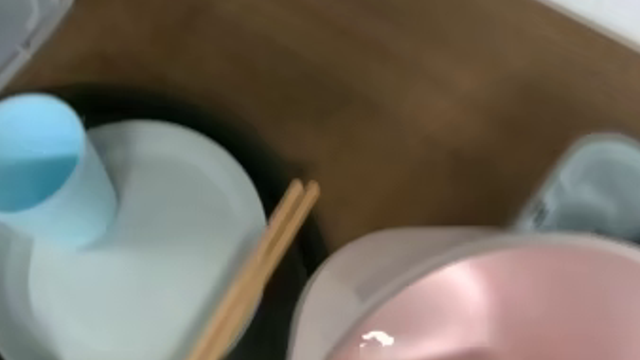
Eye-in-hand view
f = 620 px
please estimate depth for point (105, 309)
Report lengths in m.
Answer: 0.384 meters
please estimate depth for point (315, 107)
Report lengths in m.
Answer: 0.455 meters
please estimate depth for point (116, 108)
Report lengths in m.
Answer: 0.443 meters
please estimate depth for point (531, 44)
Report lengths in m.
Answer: 0.477 meters
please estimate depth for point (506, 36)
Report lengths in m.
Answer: 0.479 meters
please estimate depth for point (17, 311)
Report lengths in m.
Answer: 0.379 meters
